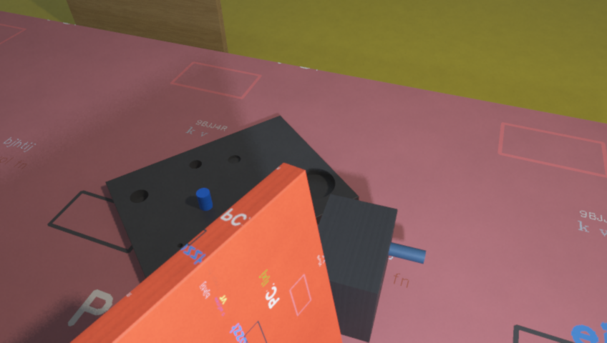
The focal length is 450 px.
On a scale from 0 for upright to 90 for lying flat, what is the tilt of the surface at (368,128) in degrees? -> 90°
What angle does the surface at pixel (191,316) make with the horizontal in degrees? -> 79°
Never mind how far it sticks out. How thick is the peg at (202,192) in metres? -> 0.011 meters
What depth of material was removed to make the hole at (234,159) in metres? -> 0.003 meters
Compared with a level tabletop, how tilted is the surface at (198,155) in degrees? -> 0°
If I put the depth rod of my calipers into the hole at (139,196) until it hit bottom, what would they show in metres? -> 0.010 meters
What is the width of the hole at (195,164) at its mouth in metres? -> 0.012 meters
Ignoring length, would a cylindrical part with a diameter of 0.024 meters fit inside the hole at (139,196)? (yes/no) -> No
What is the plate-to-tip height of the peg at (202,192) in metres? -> 0.017 meters
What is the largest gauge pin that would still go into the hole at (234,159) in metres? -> 0.013 meters
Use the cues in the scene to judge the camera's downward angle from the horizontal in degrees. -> 44°
